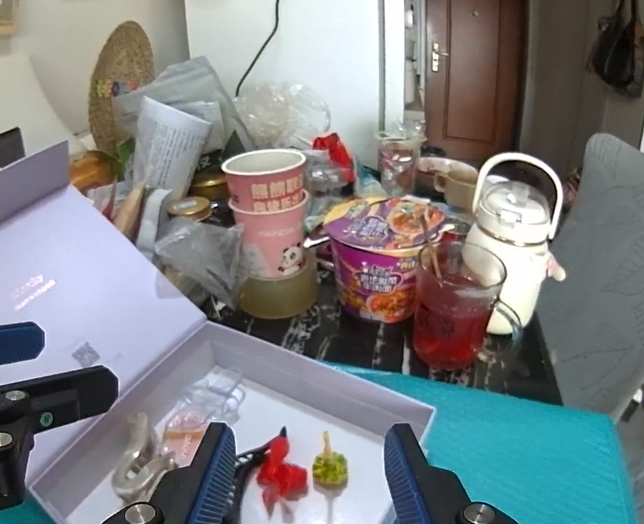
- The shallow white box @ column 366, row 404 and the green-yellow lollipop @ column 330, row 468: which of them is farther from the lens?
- The more distant is the shallow white box.
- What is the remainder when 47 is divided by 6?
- The remainder is 5, because 6 times 7 is 42.
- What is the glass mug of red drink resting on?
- It is resting on a dark tabletop with a marble-like pattern.
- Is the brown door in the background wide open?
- No, it's closed.
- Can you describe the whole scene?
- An open pale box holding a few small items, including some hair accessories, sits in front of the gripper. Behind it is a cluttered dark tabletop with stacked pink paper cups, a purple instant noodle tub, a glass mug of red drink and a white handled bottle. A grey chair is on the right and a brown door is in the background.
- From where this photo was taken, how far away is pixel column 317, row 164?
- Somewhere near 69.4cm.
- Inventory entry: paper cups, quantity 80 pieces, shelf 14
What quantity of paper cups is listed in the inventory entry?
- 80 pieces
